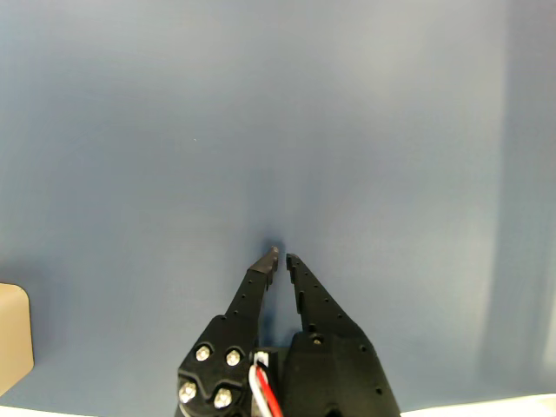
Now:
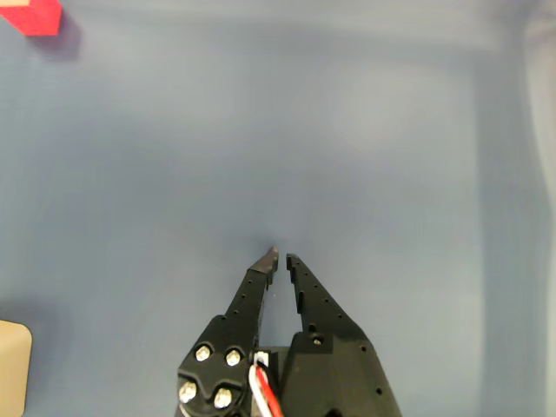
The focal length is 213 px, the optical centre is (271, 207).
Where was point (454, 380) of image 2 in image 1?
[450, 306]
